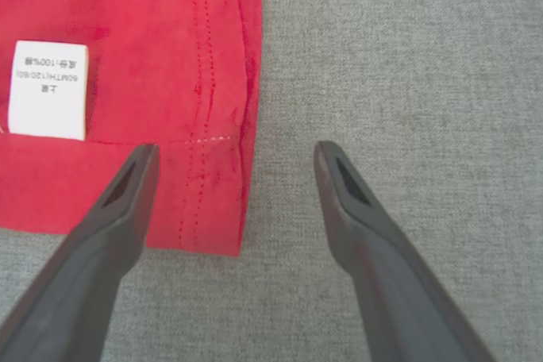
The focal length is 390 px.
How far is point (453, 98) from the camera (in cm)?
13.7
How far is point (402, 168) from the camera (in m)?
0.132
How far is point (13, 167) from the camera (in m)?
0.133
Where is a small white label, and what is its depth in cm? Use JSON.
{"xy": [48, 63], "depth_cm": 13.1}
